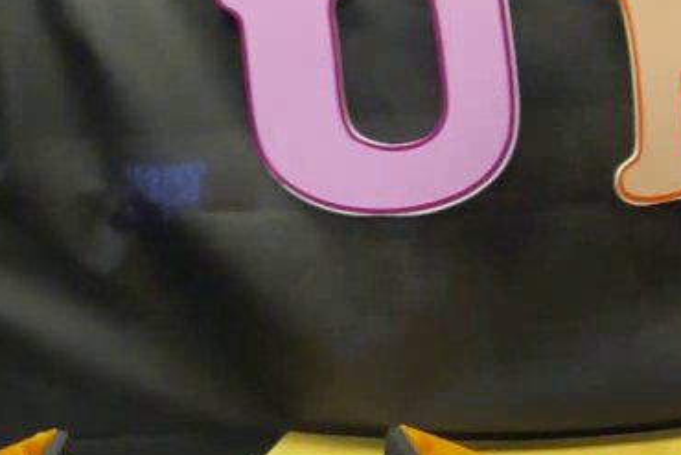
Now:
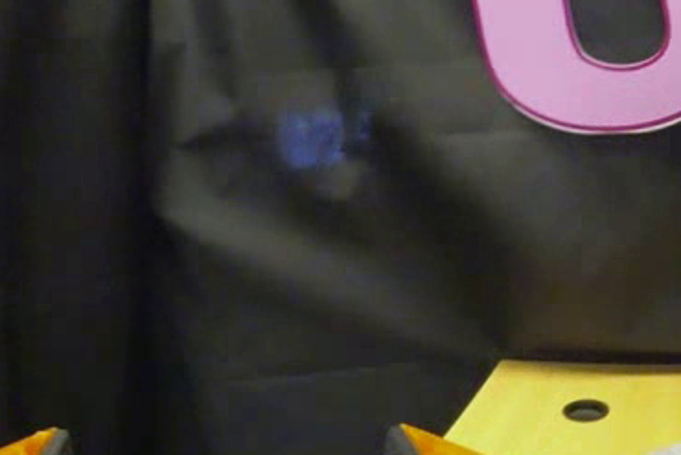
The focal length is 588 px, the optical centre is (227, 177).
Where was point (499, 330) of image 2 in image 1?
[279, 404]
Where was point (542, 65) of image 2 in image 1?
[309, 141]
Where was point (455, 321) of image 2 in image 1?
[231, 394]
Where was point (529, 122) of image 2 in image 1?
[295, 201]
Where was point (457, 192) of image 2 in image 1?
[218, 267]
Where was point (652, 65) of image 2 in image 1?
[426, 144]
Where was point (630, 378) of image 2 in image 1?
out of view
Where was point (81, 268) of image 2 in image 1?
out of view
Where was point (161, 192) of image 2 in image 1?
out of view
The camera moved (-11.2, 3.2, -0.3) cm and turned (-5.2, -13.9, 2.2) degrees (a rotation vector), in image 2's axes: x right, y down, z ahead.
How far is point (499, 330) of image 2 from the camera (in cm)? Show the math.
Same point in image 1: (279, 404)
Lens distortion: too large to triangulate
Depth ≈ 64.2 cm
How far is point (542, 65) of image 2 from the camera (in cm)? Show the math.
Same point in image 1: (309, 141)
Lens distortion: too large to triangulate
Depth ≈ 55.4 cm
